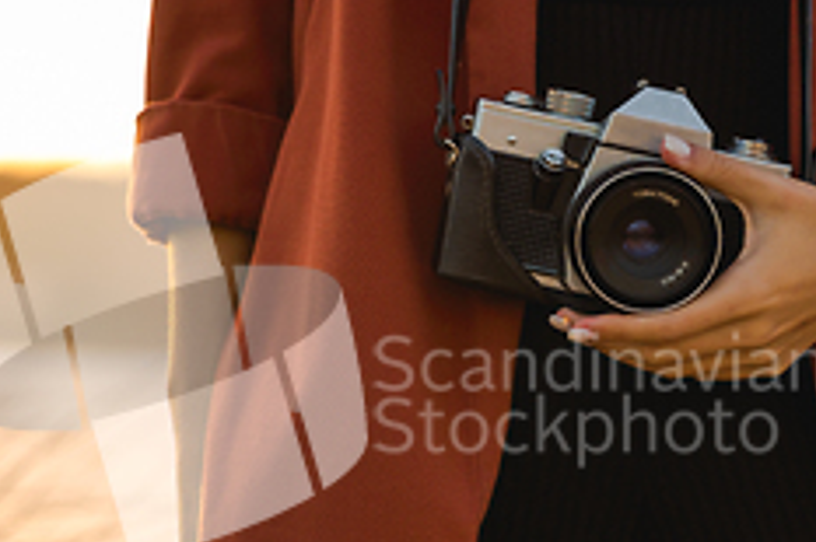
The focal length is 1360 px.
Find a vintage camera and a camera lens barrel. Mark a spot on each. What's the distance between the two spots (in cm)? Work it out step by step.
Vintage camera: pixel (590, 204), depth ≈ 54.5 cm
Camera lens barrel: pixel (646, 239), depth ≈ 54.9 cm
Difference in the image plane ≈ 2.7 cm
Depth difference = 54.9 - 54.5 = 0.4 cm
Distance = √(difference in the image plane² + depth difference²) = √(2.7² + 0.4²) = 2.7 cm
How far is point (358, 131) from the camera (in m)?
0.554
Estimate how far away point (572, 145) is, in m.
0.552
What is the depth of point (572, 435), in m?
0.543
